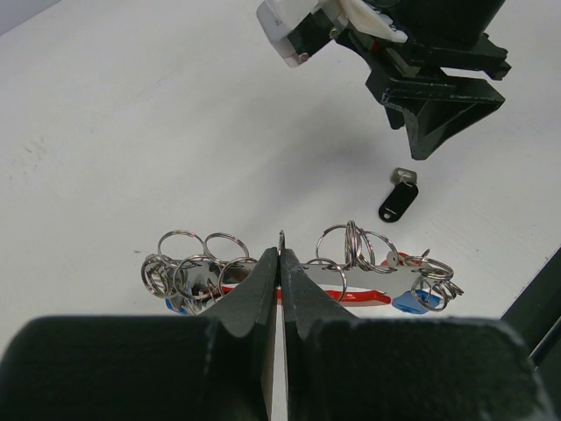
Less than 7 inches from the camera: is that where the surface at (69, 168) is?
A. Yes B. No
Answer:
B
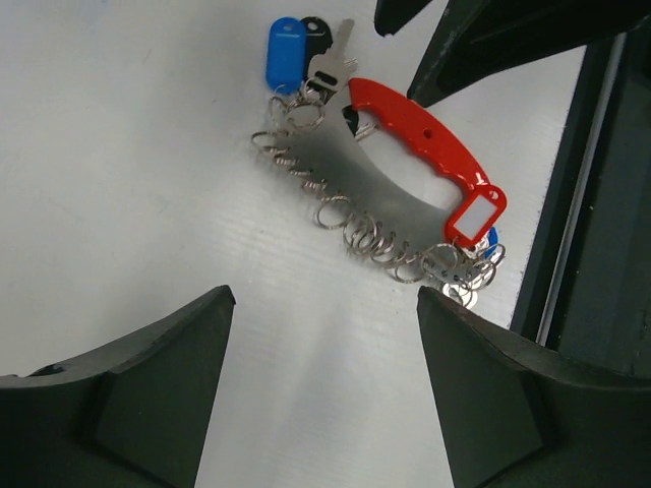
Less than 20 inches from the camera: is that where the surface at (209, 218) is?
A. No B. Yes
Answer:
B
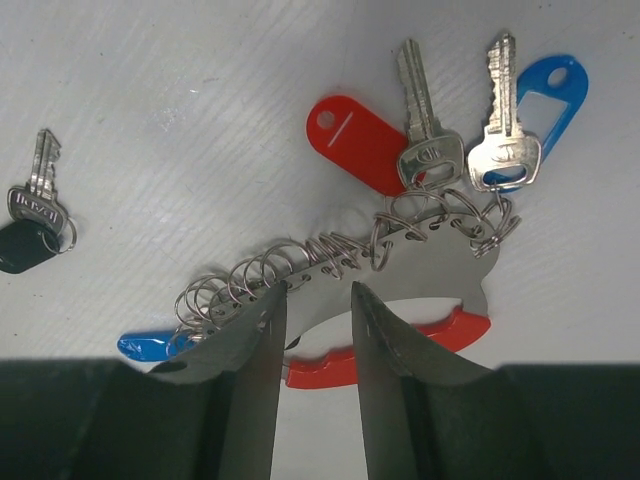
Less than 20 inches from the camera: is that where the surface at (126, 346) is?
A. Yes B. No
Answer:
A
